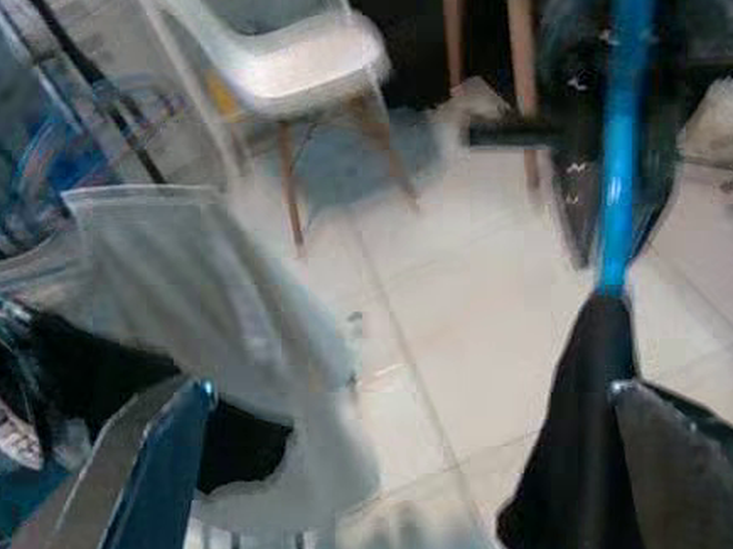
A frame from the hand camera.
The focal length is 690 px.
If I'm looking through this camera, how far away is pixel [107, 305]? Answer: 66.4 cm
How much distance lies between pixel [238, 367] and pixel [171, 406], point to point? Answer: 62.6 cm
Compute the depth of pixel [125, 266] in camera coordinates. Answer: 65.4 cm
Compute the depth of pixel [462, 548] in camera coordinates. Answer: 108.5 cm
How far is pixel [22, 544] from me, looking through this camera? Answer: 7.1 cm
